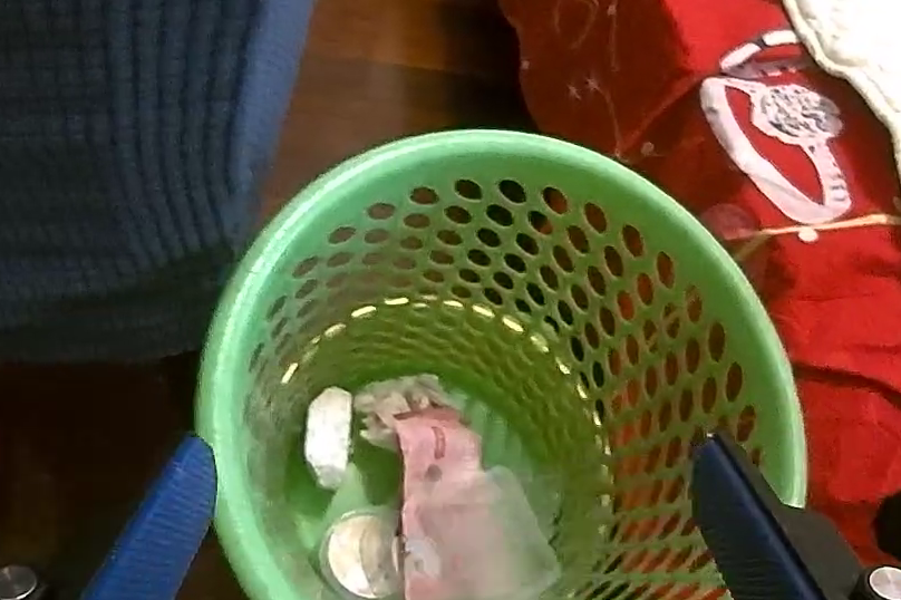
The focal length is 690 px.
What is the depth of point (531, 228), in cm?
36.3
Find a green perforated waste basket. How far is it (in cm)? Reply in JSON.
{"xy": [293, 250], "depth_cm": 26.8}
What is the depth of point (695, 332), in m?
0.343
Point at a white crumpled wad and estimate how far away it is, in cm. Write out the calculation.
Location: (329, 434)
Opposite edges: (328, 388), (328, 489)
Apparent size = 489 − 388 = 101 px
Real size ≈ 6.3 cm
Depth = focal length × real size / apparent size = 690 × 6.3 / 101 = 43.0 cm
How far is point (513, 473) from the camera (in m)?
0.483
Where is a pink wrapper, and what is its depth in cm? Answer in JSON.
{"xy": [438, 506], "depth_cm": 40.8}
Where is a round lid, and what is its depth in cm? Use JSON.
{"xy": [355, 553], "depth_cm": 40.0}
